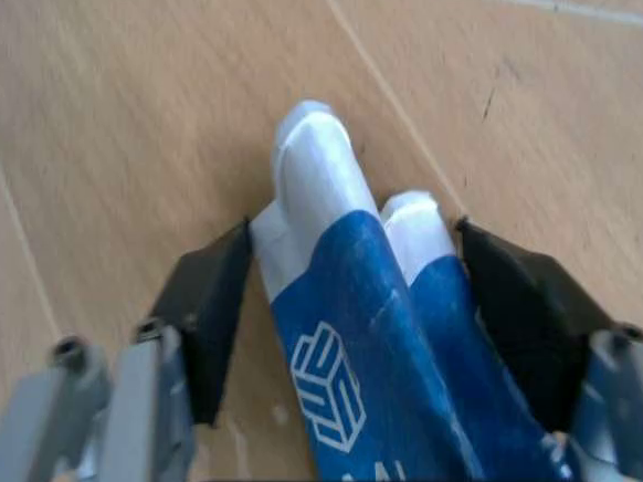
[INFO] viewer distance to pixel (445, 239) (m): 0.13
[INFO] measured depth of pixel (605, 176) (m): 0.13
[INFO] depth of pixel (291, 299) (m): 0.12
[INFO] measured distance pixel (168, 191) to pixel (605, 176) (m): 0.16
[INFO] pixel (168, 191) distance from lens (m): 0.13
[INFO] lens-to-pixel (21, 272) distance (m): 0.12
